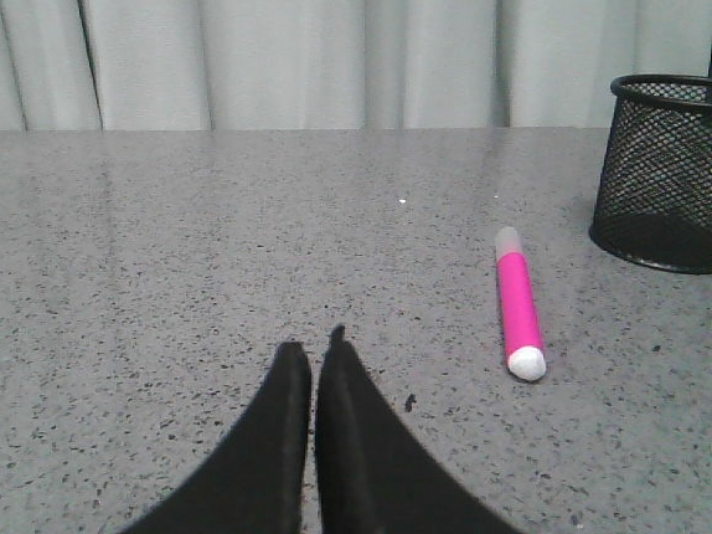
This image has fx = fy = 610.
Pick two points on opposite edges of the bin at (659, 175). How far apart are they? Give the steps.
Real size ≈ 12.2 cm
Opposite edges: (650, 75), (650, 267)
Apparent size = 267 - 75 = 192 px
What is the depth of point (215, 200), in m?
0.445
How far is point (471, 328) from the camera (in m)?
0.293
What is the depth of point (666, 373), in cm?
26.3
